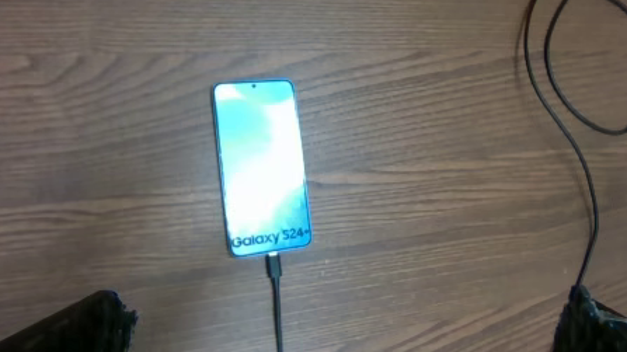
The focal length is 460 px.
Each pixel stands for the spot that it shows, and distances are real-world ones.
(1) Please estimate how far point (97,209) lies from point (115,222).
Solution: The 3D distance between point (97,209) and point (115,222) comes to 1.8 cm.
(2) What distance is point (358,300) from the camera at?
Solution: The photo places point (358,300) at a depth of 44.4 cm.
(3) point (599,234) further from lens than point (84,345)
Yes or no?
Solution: Yes.
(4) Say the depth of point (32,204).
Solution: The estimated depth of point (32,204) from the camera is 38.1 cm.
